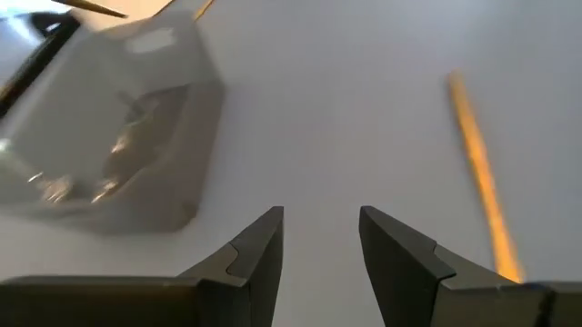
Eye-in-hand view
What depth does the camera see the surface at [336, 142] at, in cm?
Roughly 25.0 cm

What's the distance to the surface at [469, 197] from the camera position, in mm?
Roughly 200 mm

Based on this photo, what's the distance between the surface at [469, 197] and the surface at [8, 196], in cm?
Roughly 44.9 cm

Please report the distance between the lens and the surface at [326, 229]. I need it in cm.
Roughly 21.3 cm

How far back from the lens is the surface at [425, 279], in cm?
Roughly 6.3 cm

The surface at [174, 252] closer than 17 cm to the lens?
No

